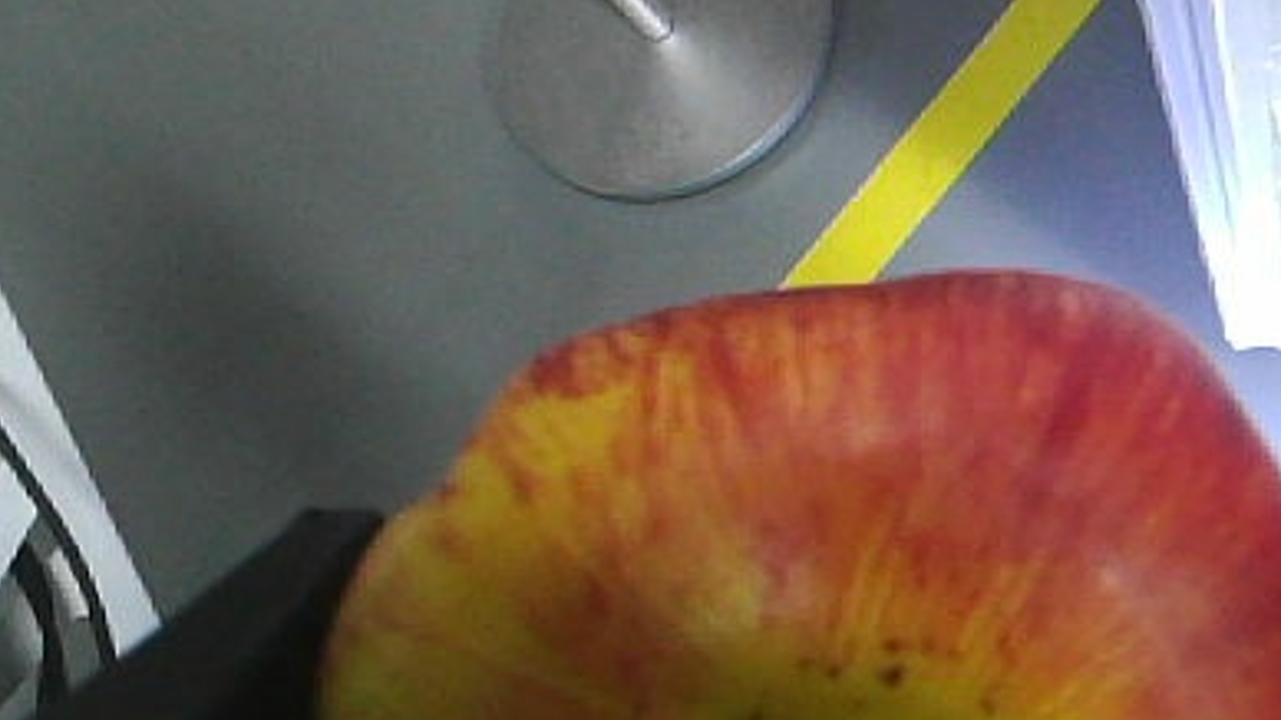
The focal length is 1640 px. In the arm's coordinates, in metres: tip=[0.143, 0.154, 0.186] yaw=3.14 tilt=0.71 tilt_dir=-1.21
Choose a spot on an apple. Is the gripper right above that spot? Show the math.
Apple: at (856, 678)
Spot straight below the gripper: (877, 641)
Gap right in the picture ≈ 0.007 m
Gap up in the picture ≈ -0.003 m
Picture right, in the arm's axes = (cos(yaw), sin(yaw)) = (cos(3.14), sin(3.14)) = (-1.000, 0.002)
Picture up, in the arm's axes = (-sin(yaw), cos(yaw)) = (-0.002, -1.000)
Move = gap right × picture right + gap up × picture up = 0.007 × (-1.000, 0.002) + (-0.003) × (-0.002, -1.000) = (-0.007, 0.003) m
Target = tip + move = (0.143, 0.154) + (-0.007, 0.003) = (0.136, 0.157) m
Length of the move = √((-0.007)² + 0.003²) = 0.008 m
Lined up (within 0.02 m)? 0.008 < 0.02, so yes
